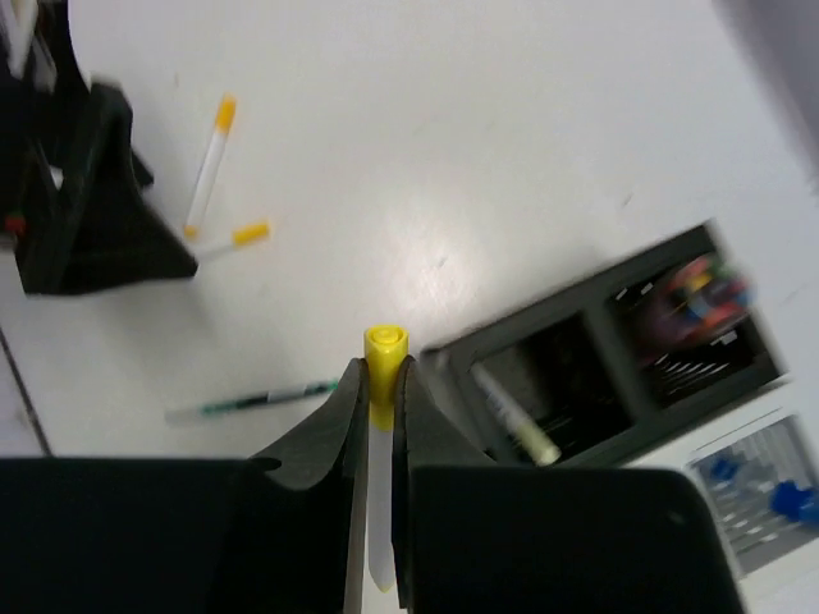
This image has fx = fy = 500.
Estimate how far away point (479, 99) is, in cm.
44.6
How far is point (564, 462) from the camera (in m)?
0.293
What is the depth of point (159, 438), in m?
0.403
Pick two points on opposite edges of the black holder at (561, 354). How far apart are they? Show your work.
Actual span ≈ 11.0 cm
Opposite edges: (564, 289), (639, 454)
Span in the image = sqrt((639 - 564)^2 + (454 - 289)^2) = 181 px
